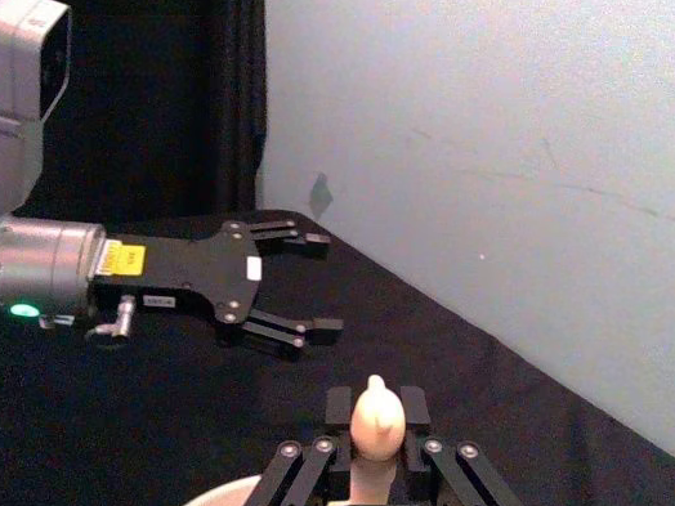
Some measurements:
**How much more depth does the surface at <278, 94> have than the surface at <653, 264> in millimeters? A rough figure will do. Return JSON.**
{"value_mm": 482}

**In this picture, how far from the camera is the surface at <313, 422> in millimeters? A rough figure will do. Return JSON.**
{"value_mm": 399}

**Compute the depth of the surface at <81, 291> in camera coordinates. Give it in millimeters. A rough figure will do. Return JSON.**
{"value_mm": 292}

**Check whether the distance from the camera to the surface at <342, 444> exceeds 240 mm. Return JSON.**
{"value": false}

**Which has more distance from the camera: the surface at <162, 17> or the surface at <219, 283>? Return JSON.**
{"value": "surface at <162, 17>"}

